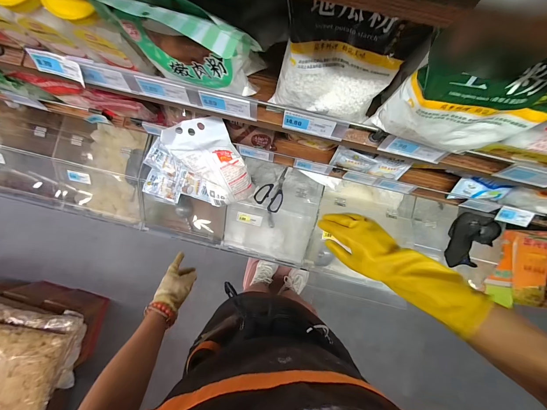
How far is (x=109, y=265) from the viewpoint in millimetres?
1713

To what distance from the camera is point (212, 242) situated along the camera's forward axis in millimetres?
891

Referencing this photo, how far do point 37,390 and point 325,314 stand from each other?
1.435 m

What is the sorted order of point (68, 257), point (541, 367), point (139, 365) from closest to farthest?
point (541, 367) < point (139, 365) < point (68, 257)

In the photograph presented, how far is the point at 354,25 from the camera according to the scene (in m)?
0.271

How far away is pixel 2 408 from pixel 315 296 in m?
1.533

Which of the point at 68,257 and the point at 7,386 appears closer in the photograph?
the point at 7,386

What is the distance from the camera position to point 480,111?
26.3cm

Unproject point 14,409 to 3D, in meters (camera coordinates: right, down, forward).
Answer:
(-1.122, 0.884, 1.089)

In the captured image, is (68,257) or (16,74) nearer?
(16,74)

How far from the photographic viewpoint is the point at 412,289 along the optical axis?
36.5 cm

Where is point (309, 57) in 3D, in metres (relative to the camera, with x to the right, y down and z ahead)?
(0.042, -0.173, 0.295)

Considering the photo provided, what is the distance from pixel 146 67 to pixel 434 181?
70.8cm

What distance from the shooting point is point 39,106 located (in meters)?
0.690

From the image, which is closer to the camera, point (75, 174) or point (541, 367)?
point (541, 367)

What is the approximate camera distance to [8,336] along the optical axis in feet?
3.764

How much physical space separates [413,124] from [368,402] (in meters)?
0.299

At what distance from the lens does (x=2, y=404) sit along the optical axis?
1.080 meters

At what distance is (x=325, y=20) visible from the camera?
27.3 centimetres

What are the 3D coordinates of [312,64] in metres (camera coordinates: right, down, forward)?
(0.047, -0.169, 0.303)

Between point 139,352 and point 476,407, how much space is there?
1.369 m

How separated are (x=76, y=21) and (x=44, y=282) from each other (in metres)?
1.944

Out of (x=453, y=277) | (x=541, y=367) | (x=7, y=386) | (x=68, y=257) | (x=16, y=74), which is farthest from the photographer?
(x=68, y=257)
